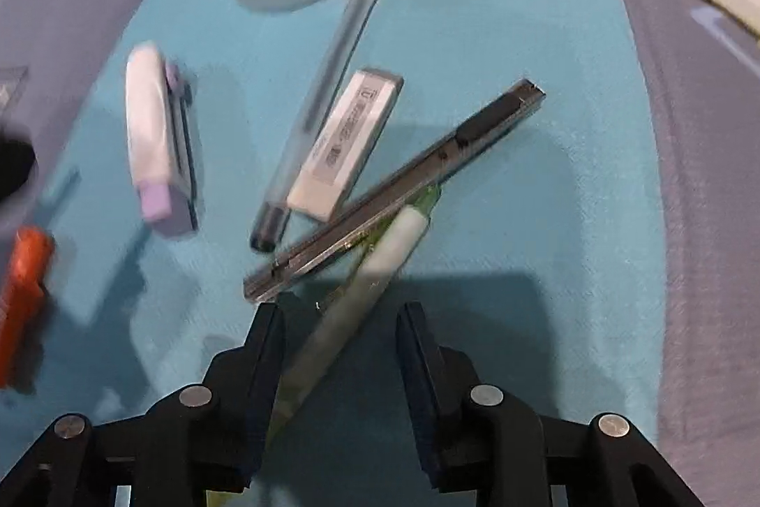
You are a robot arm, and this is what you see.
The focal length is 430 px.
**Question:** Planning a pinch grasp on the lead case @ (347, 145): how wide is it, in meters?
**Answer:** About 0.018 meters

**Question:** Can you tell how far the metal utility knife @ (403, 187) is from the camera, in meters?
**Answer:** About 0.133 meters

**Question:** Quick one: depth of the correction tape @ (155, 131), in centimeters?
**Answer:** About 13.4 centimeters

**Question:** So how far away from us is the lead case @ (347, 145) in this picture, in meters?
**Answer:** About 0.139 meters

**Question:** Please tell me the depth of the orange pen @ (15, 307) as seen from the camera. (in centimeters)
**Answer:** About 12.7 centimeters

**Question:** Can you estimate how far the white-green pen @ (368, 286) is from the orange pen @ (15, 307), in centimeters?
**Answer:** About 13.4 centimeters

